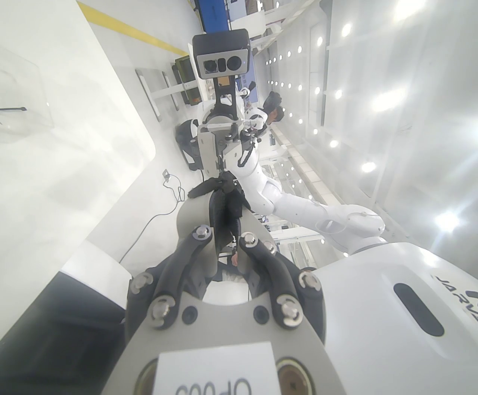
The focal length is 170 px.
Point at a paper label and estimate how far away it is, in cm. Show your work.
Position in the image: (212, 368)
Endpoints: (156, 368), (276, 368)
Apparent size = 276 - 156 = 120 px
Real size ~ 3.3 cm
Distance = focal length * real size / apparent size = 170 * 3.3 / 120 = 4.7 cm
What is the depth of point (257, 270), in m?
0.08
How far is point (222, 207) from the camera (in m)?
0.12
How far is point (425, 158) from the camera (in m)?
3.09
